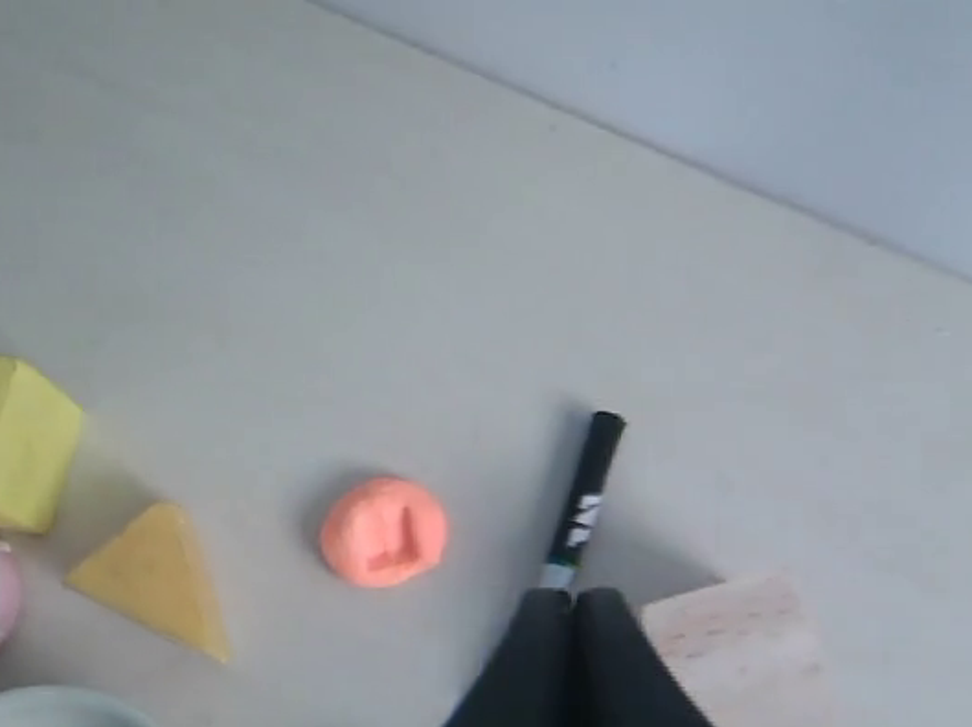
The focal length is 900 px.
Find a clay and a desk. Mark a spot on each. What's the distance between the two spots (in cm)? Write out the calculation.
Clay: at (384, 533), depth: about 40.0 cm
Desk: at (258, 221), depth: about 47.1 cm
Difference in the image plane: about 17.1 cm
Depth difference = 47.1 - 40.0 = 7.1 cm
Straight-line distance = sqrt(difference in the image plane^2 + depth difference^2) = sqrt(17.1^2 + 7.1^2) = 18.5 cm
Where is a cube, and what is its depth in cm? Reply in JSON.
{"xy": [737, 645], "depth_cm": 34.7}
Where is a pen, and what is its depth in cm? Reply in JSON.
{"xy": [590, 487], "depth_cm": 41.0}
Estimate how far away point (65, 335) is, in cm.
44.4
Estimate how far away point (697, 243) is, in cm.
48.2
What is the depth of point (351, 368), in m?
0.443
